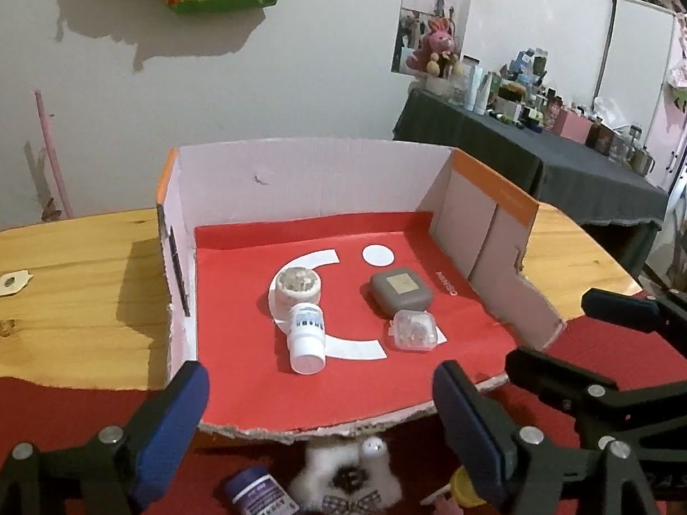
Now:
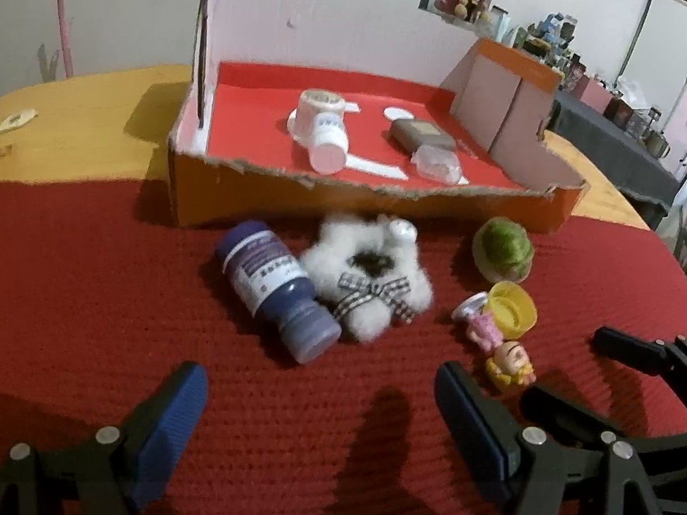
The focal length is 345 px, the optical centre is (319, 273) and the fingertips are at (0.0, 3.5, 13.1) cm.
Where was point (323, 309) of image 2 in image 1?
out of view
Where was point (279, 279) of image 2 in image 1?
out of view
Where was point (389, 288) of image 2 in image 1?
[363, 502]
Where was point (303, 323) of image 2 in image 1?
out of view
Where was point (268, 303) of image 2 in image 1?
out of view
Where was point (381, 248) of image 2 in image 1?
[357, 463]
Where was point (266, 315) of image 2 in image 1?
out of view
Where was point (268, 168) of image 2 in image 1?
[253, 434]
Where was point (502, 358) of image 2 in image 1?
out of view
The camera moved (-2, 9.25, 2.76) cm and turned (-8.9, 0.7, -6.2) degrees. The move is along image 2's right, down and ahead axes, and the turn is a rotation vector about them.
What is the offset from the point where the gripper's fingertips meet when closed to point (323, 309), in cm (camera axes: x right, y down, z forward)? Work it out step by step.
In image 1: out of view, so can't triangulate
Depth by eye ≈ 12.8 cm
Right of the camera = (x − centre x) × depth ÷ focal length = (323 − 319) × 12.8 ÷ 345 = 0.1 cm
Down from the camera = (y − centre y) × depth ÷ focal length = (309 − 273) × 12.8 ÷ 345 = 1.3 cm
Offset = (right, down, depth) − fingertips = (0.1, 1.3, 12.8) − (0.0, 3.5, 13.1) = (0.1, -2.2, -0.3) cm
Would the fingertips close on that exact spot? no
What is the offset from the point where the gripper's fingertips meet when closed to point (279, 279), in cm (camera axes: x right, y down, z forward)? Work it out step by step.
In image 1: out of view, so can't triangulate
Depth by eye ≈ 12.5 cm
Right of the camera = (x − centre x) × depth ÷ focal length = (279 − 319) × 12.5 ÷ 345 = -1.4 cm
Down from the camera = (y − centre y) × depth ÷ focal length = (279 − 273) × 12.5 ÷ 345 = 0.2 cm
Offset = (right, down, depth) − fingertips = (-1.4, 0.2, 12.5) − (0.0, 3.5, 13.1) = (-1.4, -3.3, -0.6) cm
Would the fingertips close on that exact spot? no
